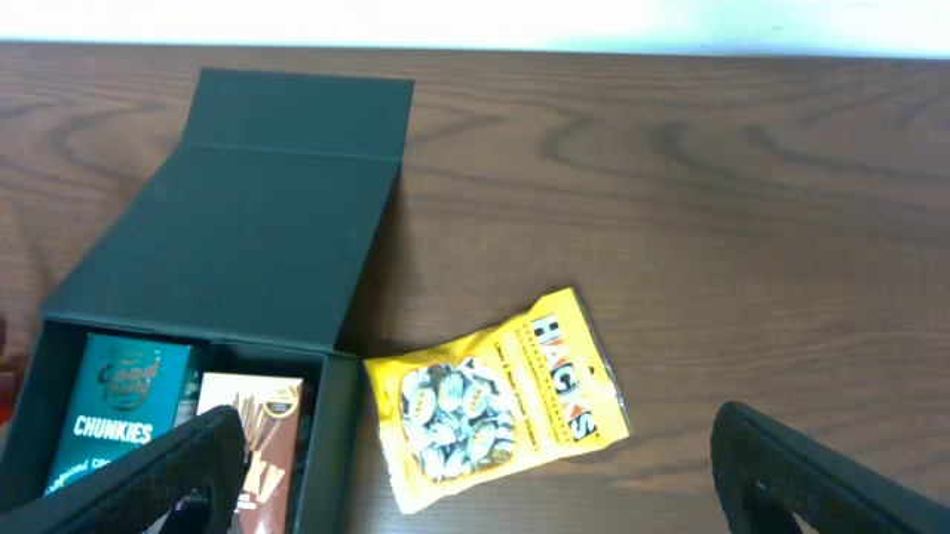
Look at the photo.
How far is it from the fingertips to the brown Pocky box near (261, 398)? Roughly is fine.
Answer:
About 12 inches
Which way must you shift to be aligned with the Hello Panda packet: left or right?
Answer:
Right
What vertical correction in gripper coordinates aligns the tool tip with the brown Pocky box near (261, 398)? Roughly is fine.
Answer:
Down by 6 inches
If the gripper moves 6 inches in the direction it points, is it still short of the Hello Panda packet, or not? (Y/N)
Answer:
Y
